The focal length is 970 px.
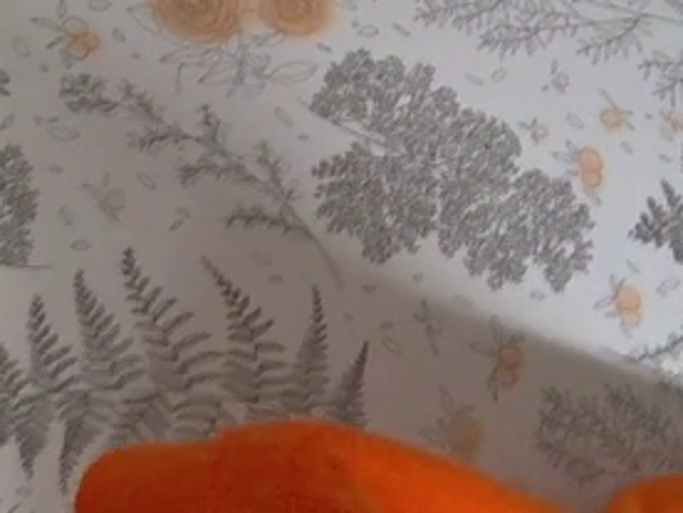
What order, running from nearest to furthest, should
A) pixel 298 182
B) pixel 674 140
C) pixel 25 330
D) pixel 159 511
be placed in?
pixel 159 511, pixel 25 330, pixel 298 182, pixel 674 140

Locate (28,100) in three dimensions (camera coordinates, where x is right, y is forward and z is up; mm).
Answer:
(-118, 348, 59)

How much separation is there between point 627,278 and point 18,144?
25.2 centimetres

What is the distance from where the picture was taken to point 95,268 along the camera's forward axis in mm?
341

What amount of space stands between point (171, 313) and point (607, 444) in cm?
17.7

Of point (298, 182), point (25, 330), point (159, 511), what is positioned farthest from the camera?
point (298, 182)

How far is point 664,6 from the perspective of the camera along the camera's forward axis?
469 mm

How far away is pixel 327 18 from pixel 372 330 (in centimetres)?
13.2

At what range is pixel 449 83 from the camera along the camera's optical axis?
416 mm

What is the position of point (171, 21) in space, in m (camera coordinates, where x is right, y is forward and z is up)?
(-0.068, 0.378, 0.094)

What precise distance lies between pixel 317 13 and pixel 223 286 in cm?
12.6

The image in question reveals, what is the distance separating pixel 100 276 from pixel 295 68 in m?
0.119

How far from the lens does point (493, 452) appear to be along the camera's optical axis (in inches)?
14.92

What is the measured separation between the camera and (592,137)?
435 millimetres

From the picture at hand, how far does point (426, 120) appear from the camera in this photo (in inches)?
16.05

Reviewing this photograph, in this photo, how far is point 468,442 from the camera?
0.377m

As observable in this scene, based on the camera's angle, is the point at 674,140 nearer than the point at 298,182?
No

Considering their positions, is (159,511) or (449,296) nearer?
(159,511)

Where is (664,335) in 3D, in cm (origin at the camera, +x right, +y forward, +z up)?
(12.8, 42.0, -3.1)

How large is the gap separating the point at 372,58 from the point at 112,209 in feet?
0.426

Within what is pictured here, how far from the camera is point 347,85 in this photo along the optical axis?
39.9cm

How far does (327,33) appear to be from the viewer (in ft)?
1.319
